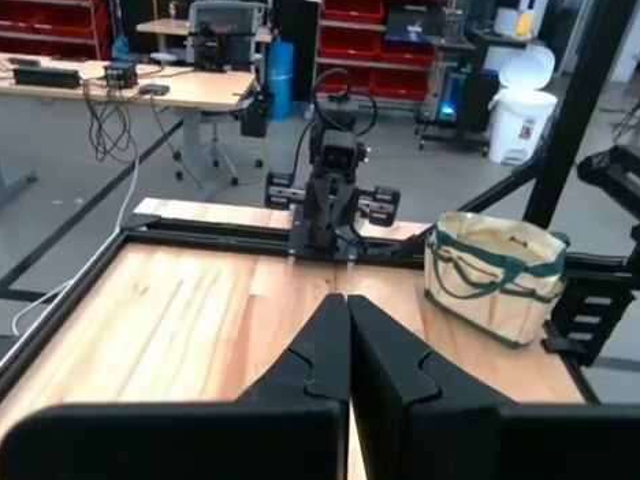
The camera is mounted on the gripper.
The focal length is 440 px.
How long would a straight line from the point at (x=398, y=119) to the point at (x=592, y=226) be?
A: 8.0 feet B: 4.9 feet
A
Estimate how far from the lens the point at (x=400, y=233) is.
A: 6.6 feet B: 3.0 feet
B
does the camera sit more than 0.9 feet from the point at (x=497, y=374)
A: Yes B: No
A
From the camera's point of view, how much farther is the point at (x=398, y=119) than the point at (x=250, y=149)?
A: 4.1 feet B: 6.9 feet
A
Estimate how far from the lens the point at (x=592, y=226) is.
A: 9.8 feet B: 4.8 feet C: 2.4 feet
A
how far away is the point at (x=38, y=70) from the camera in this shot
A: 6.4 feet B: 50.9 feet C: 25.6 feet D: 12.8 feet
A
